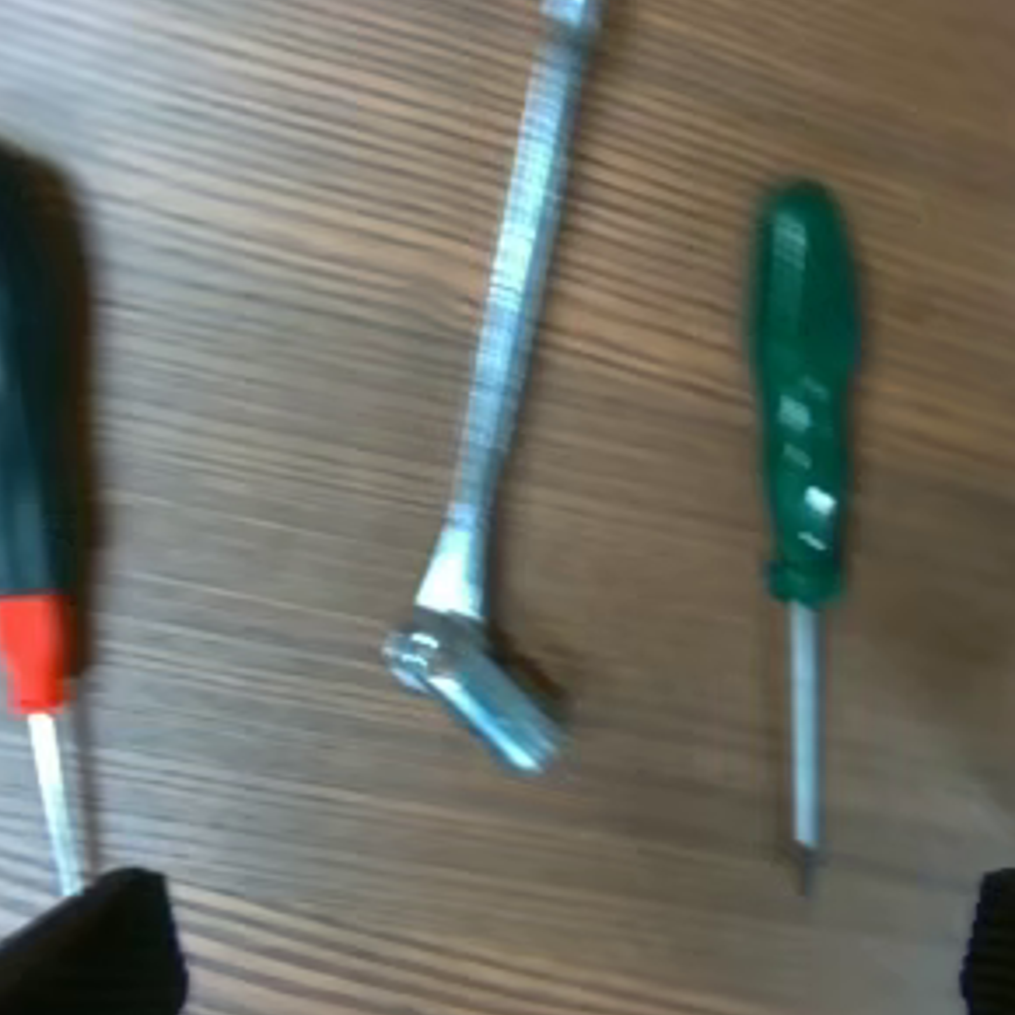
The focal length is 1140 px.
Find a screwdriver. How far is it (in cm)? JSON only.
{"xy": [803, 257], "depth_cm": 19.3}
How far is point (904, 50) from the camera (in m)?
0.20
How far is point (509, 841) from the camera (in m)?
0.23
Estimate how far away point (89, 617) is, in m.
0.21
